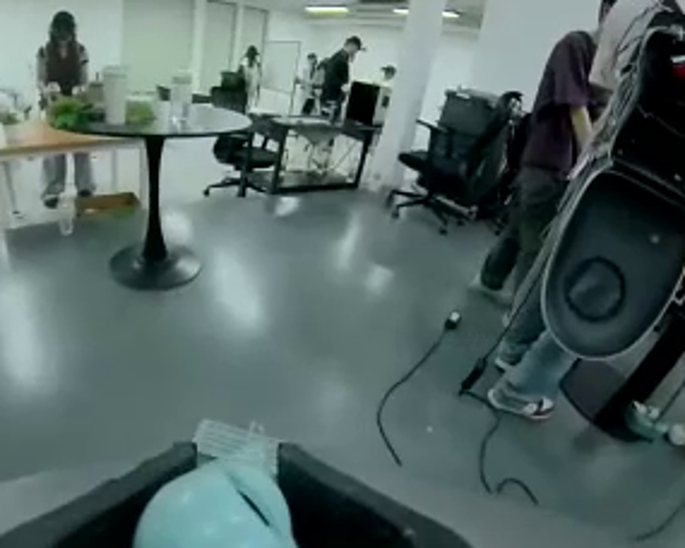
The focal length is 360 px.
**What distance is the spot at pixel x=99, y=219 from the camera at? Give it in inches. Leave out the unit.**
72.7

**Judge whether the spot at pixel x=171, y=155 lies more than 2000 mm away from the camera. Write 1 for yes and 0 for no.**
1

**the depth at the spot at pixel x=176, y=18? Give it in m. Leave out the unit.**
4.456

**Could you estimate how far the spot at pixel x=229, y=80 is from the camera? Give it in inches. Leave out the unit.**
111.1

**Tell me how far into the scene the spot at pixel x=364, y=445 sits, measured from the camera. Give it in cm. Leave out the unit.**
110.5

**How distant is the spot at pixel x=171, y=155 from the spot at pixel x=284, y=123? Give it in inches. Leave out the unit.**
75.0

